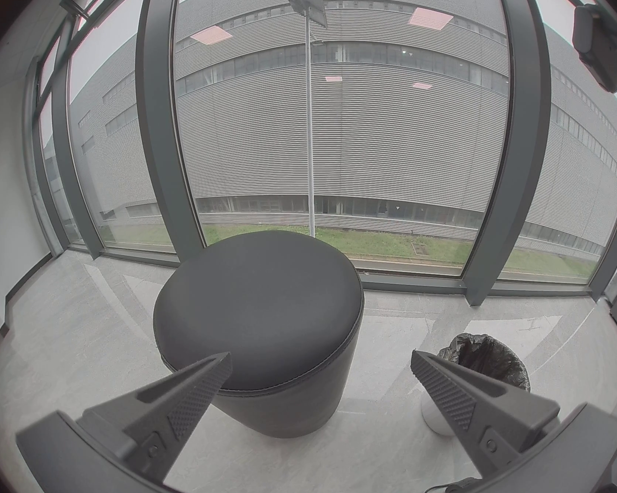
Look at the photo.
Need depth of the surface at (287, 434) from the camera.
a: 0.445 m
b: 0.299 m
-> b
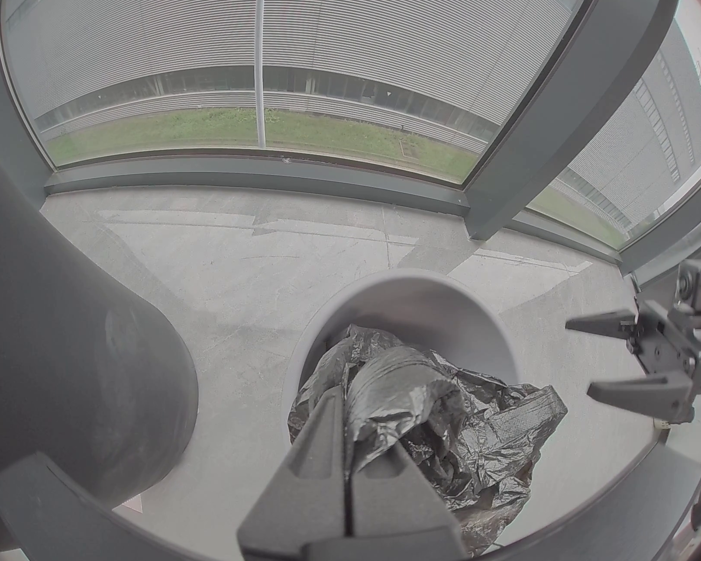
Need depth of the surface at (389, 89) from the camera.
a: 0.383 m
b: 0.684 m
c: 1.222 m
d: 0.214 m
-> a
